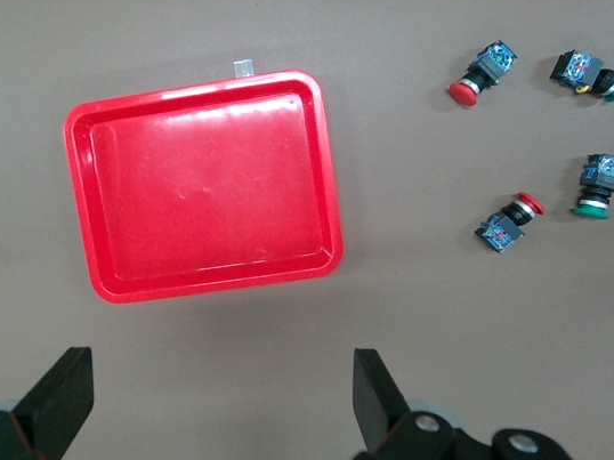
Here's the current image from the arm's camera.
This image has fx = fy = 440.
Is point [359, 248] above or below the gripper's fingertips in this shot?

above

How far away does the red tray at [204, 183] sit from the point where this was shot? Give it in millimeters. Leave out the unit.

591

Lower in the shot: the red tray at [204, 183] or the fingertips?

the fingertips

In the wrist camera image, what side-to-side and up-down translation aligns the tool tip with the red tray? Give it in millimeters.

left: 54; up: 35

